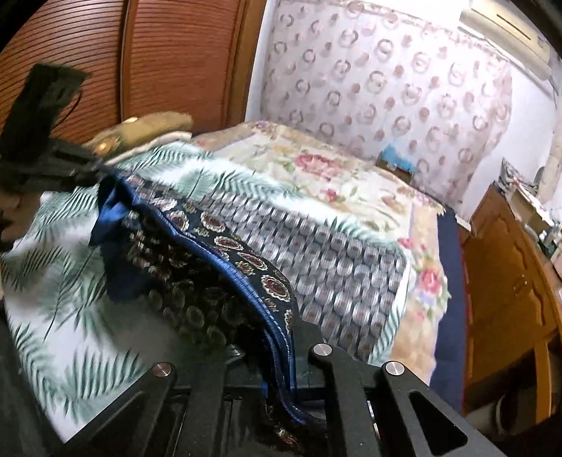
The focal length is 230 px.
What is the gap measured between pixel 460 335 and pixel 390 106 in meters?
1.804

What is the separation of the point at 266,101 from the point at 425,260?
208.9 cm

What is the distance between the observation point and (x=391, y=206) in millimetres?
1132

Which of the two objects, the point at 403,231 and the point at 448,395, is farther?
the point at 403,231

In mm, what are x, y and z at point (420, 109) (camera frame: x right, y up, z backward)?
(1164, 1021, -1523)

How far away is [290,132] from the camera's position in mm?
1577

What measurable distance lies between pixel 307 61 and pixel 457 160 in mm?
1585

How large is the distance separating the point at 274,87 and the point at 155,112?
152.0cm

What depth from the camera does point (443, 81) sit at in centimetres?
127.4

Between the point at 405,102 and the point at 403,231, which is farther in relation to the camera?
the point at 405,102

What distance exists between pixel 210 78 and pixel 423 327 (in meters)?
1.518

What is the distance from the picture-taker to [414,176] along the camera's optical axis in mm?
1826

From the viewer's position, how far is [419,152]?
171.3 centimetres

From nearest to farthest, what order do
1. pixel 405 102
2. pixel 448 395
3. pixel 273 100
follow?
pixel 448 395
pixel 405 102
pixel 273 100

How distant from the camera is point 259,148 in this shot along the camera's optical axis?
130.1cm

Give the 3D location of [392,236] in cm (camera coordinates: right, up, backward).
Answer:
(49.3, -2.8, -95.1)

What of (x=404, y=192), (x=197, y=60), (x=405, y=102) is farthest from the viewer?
(x=405, y=102)

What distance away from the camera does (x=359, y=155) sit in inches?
79.73

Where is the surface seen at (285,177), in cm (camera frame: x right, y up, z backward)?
(2.3, 24.8, -113.0)

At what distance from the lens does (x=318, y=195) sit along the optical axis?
1071mm

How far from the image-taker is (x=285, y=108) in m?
2.114

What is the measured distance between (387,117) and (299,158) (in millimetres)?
1068

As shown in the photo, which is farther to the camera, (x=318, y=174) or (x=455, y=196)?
(x=455, y=196)
